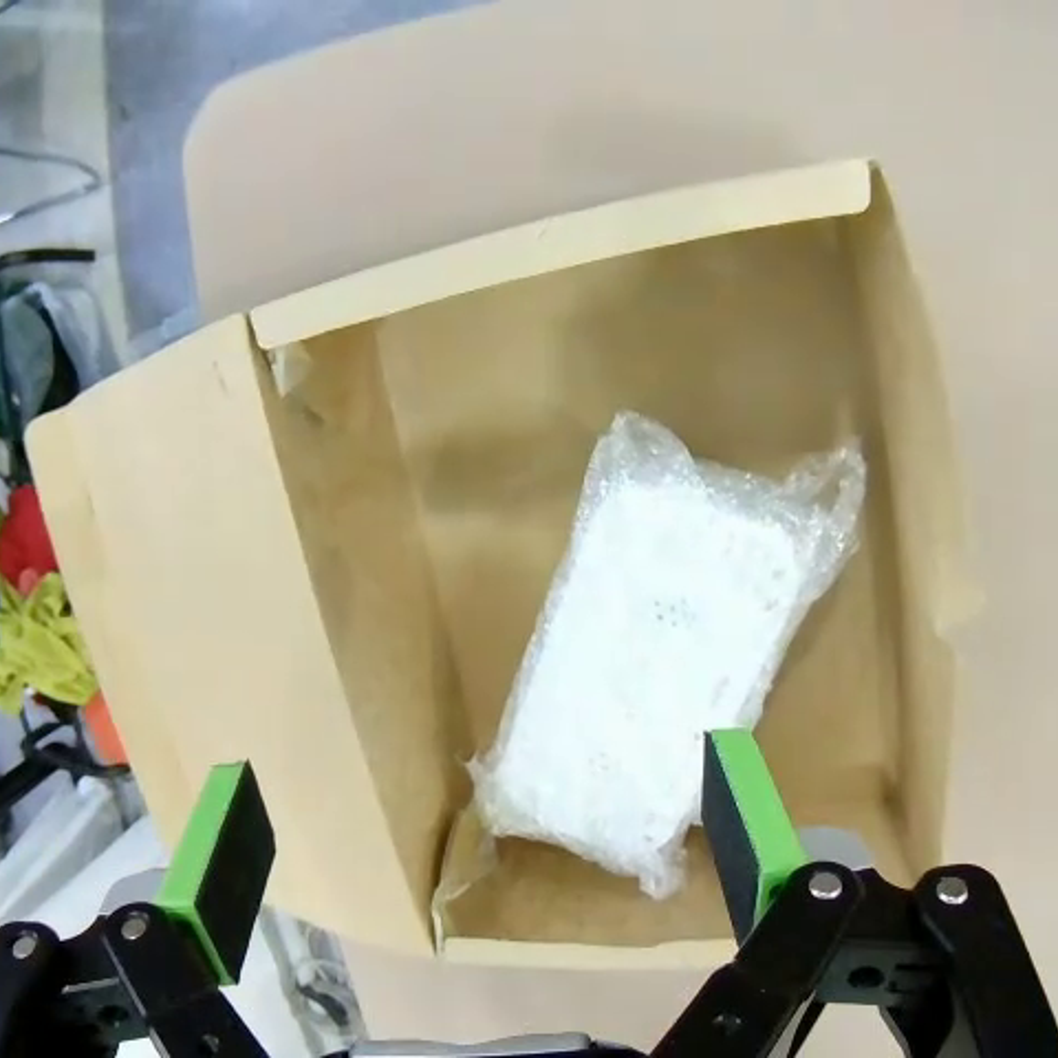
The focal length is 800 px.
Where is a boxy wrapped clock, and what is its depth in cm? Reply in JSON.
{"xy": [653, 649], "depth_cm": 25.0}
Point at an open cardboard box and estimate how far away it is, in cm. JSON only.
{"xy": [247, 640], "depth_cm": 27.9}
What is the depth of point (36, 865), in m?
1.484
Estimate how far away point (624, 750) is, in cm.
26.3
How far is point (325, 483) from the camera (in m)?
0.263
